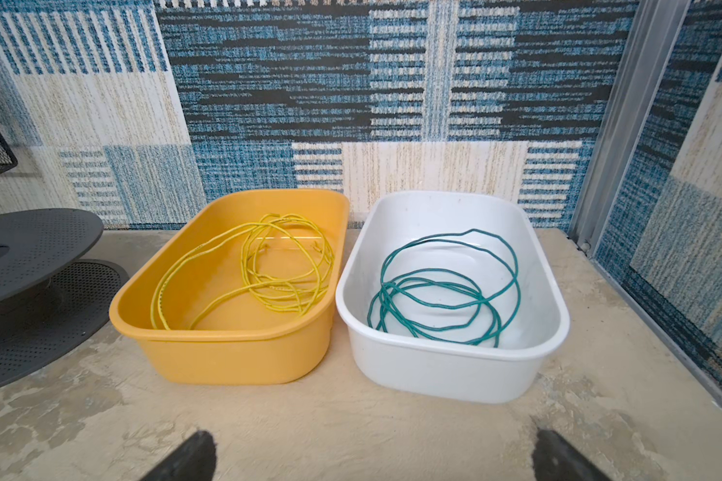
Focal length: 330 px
Suppose the yellow bin at pixel (249, 344) gets bumped leftward in the photo. Does that move it toward the centre?
no

If the camera had to dodge the white bin at pixel (482, 373), which way should it dodge, left or right?
left

